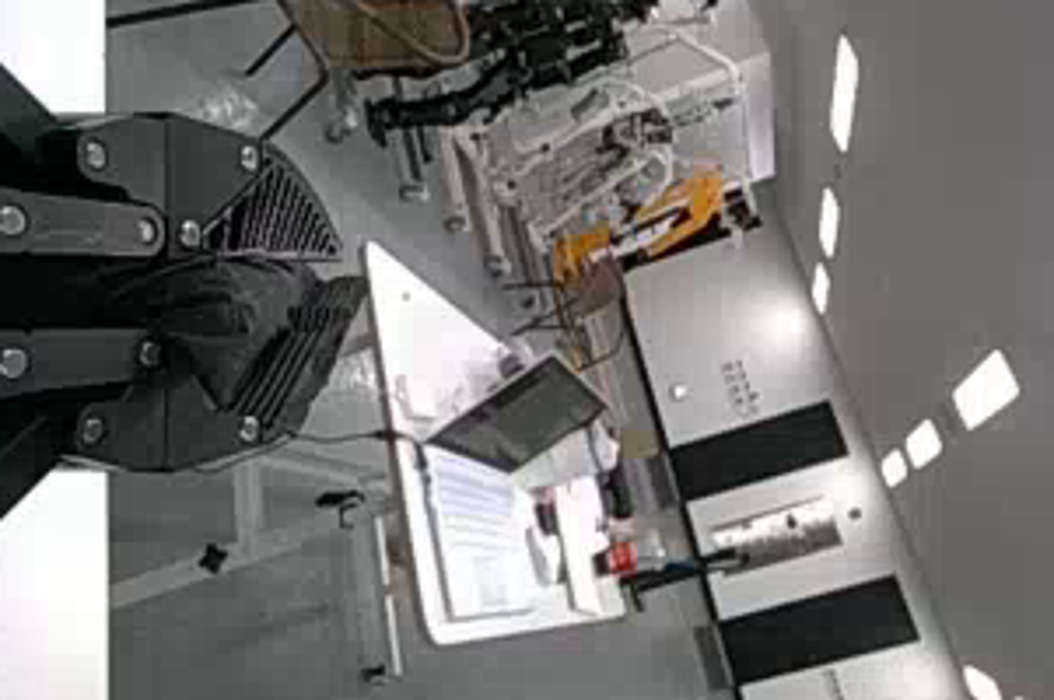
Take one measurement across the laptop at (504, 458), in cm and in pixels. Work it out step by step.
True span ~ 35.9 cm
Edge pixels: (449, 608), (541, 359)
Span in the image = sqrt((541 - 449)**2 + (608 - 359)**2) = 265 px
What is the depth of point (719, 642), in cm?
874.1
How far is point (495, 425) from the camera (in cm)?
119.0
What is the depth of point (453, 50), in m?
2.193
